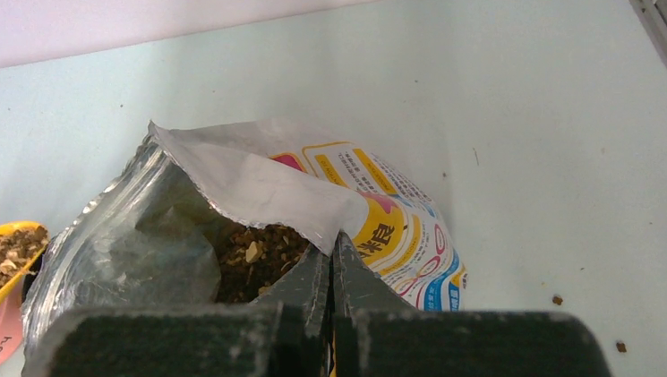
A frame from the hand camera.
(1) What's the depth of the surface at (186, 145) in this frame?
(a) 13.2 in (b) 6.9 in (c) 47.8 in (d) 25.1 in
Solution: b
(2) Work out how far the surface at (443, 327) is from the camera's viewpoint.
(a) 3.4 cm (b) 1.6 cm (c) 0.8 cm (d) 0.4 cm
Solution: a
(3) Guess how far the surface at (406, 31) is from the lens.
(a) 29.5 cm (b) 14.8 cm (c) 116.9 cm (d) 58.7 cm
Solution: d
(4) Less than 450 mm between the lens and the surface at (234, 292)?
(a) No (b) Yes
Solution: b
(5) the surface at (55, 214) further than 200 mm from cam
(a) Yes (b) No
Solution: a
